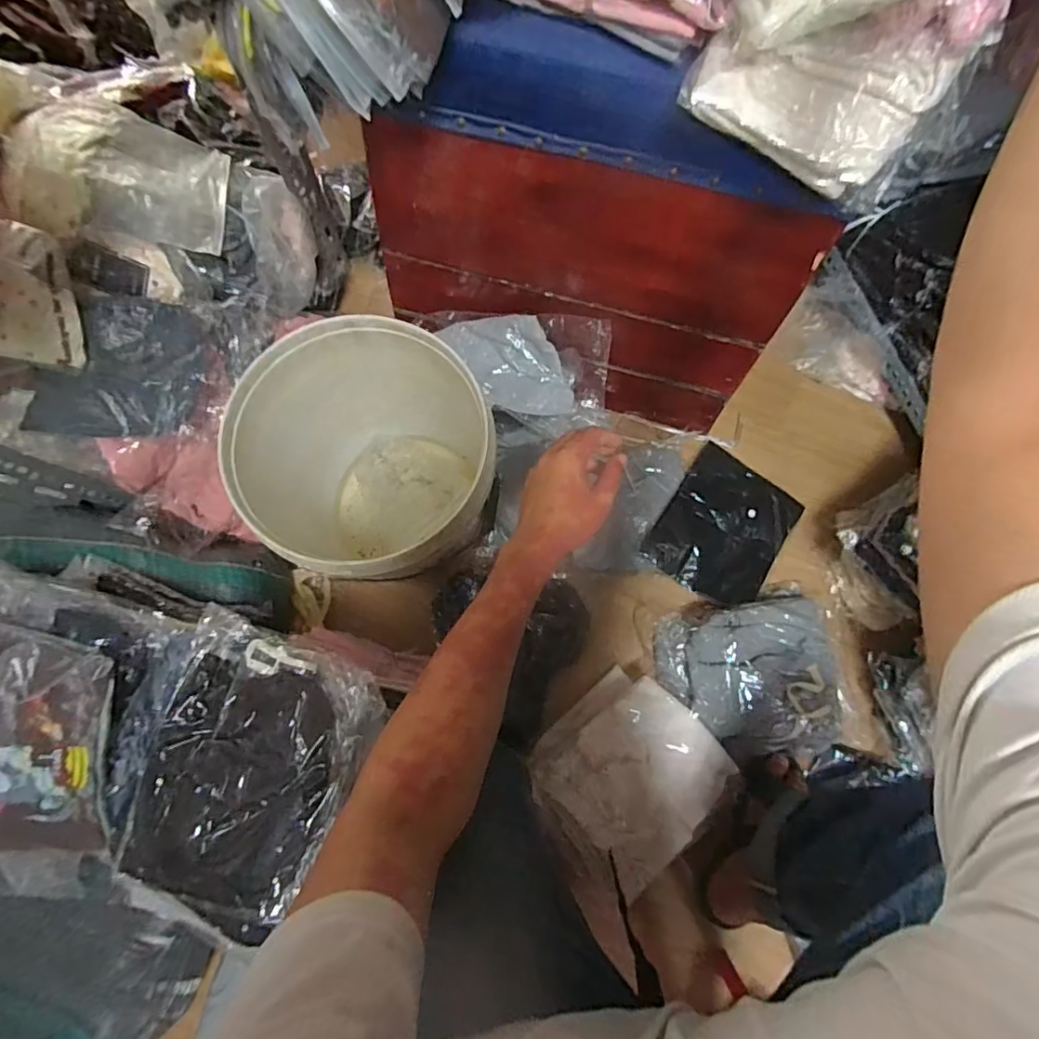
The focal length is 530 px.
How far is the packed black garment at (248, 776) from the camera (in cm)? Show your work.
Edges: (289, 642), (159, 891)
Actual size: about 28.5 cm
Apparent size = sqrt((289 - 159)^2 + (891 - 642)^2) = 281 px
Depth = focal length * actual size / apparent size = 530 * 28.5 / 281 = 53.8 cm
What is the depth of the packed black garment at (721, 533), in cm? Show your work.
Edges: (760, 475), (689, 589)
Actual size: about 23.6 cm
Apparent size = sqrt((760 - 689)^2 + (589 - 475)^2) = 134 px
Depth = focal length * actual size / apparent size = 530 * 23.6 / 134 = 93.3 cm
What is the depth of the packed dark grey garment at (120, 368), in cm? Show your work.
Edges: (36, 372), (207, 372)
Actual size: about 23.8 cm
Apparent size = 207 - 36 = 171 px
Depth = focal length * actual size / apparent size = 530 * 23.8 / 171 = 73.8 cm
